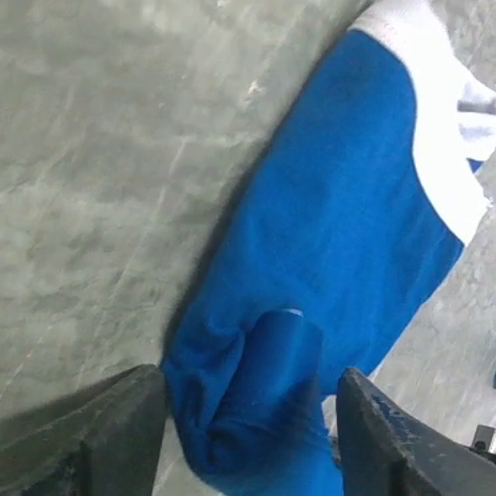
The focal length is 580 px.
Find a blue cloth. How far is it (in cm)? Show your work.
Location: (340, 250)
Opposite edges: (223, 493), (412, 91)
Apparent size = sqrt((412 - 223)^2 + (493 - 91)^2) = 444 px
True size ≈ 12.4 cm
Depth = focal length * true size / apparent size = 580 * 12.4 / 444 = 16.2 cm
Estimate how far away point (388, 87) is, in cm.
15.9
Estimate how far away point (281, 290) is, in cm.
15.5
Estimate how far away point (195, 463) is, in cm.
15.9
